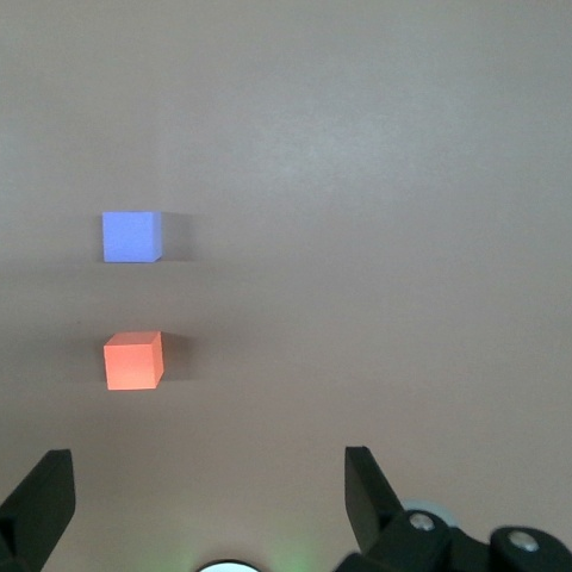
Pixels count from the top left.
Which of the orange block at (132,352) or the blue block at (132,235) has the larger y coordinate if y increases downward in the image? the orange block
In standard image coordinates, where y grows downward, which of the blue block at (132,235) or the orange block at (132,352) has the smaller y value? the blue block
